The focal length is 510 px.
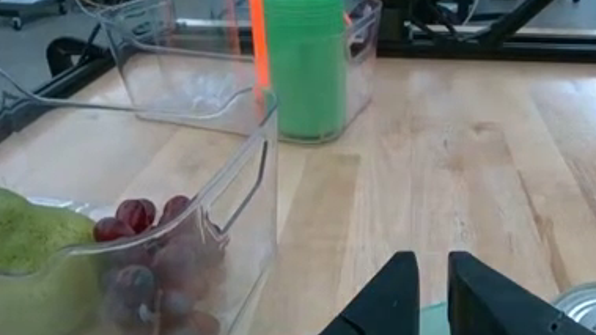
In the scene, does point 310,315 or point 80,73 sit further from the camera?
point 80,73

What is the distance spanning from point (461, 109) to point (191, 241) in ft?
1.293

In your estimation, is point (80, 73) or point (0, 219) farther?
point (80, 73)

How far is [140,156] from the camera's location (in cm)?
50.1

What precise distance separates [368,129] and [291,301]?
0.248m

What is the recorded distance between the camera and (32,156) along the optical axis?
0.510 m

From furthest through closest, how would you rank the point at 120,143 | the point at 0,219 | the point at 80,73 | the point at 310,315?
the point at 80,73 > the point at 120,143 > the point at 310,315 > the point at 0,219

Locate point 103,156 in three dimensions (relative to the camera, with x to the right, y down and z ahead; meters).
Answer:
(-0.176, -0.010, 0.505)

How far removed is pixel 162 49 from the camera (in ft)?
1.699

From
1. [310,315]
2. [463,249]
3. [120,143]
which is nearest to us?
[310,315]

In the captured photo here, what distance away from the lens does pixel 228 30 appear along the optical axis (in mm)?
528

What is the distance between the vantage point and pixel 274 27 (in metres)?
0.436

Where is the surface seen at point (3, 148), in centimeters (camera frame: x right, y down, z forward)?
(-27.3, -1.7, 53.0)

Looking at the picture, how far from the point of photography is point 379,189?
42.2 cm

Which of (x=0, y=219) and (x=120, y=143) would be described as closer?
(x=0, y=219)

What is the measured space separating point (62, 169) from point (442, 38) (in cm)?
50.5

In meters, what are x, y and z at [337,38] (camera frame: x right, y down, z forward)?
(0.036, -0.115, 0.456)

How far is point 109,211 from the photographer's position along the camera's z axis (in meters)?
0.423

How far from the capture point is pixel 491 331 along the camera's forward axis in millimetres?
71

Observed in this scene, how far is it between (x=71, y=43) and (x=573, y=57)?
2.210 feet

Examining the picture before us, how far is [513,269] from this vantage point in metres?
0.323

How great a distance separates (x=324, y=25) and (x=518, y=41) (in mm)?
397

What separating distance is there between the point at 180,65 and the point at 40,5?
4.152 meters
